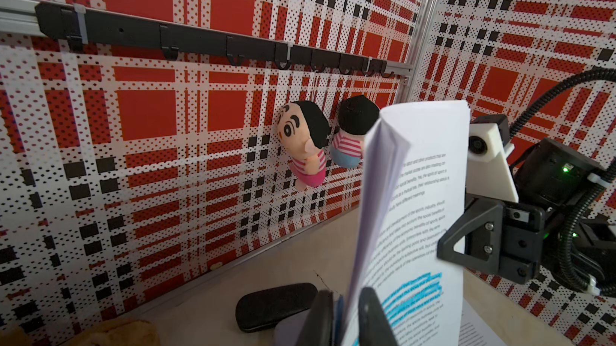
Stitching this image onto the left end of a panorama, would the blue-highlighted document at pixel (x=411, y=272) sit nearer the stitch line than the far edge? yes
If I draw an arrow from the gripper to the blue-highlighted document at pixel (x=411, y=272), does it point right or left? right
